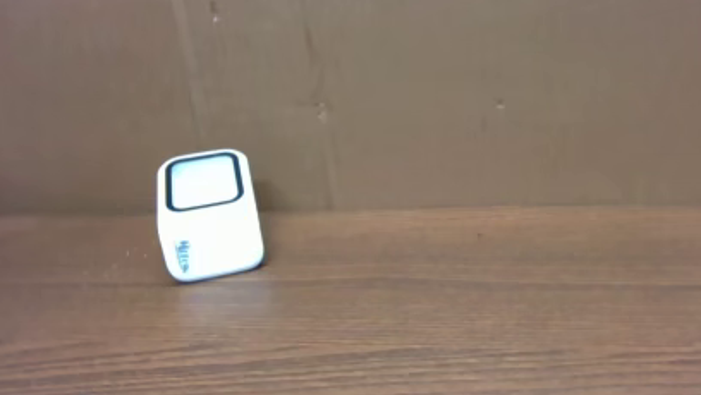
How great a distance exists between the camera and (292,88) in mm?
617

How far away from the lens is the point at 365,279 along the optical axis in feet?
1.655

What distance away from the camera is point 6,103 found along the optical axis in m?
0.712

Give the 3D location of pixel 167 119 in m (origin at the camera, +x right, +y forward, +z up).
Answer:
(-0.207, 0.667, 0.089)

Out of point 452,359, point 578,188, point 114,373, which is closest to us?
point 452,359

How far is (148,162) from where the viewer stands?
2.284 ft

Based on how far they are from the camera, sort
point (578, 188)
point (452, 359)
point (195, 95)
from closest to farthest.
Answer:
point (452, 359) → point (578, 188) → point (195, 95)

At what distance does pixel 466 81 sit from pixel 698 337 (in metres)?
0.323

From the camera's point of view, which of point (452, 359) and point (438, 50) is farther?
point (438, 50)

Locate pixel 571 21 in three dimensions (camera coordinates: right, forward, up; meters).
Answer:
(0.213, 0.524, 0.169)

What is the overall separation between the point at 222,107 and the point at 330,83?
0.130 meters

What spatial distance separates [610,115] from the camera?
0.548 meters

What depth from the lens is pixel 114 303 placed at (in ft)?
1.706

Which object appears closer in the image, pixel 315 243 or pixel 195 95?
pixel 315 243

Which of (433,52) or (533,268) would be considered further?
(433,52)

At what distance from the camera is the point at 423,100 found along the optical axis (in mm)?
588

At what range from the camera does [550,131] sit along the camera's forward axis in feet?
1.864

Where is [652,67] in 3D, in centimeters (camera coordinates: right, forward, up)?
(29.4, 52.1, 12.7)

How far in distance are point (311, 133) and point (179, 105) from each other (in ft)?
0.510

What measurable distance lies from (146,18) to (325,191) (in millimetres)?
265

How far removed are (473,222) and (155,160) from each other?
1.261ft

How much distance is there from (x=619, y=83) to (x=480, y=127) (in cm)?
14.4

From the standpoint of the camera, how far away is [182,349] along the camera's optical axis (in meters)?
0.441
